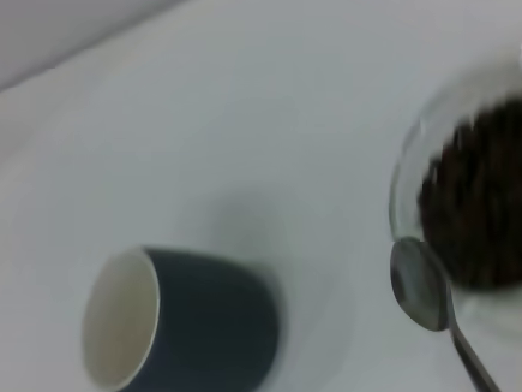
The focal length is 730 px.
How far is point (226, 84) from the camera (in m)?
0.522
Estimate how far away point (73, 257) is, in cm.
63.6
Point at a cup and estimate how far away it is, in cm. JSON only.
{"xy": [183, 326], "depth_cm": 38.2}
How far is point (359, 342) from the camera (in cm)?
38.9
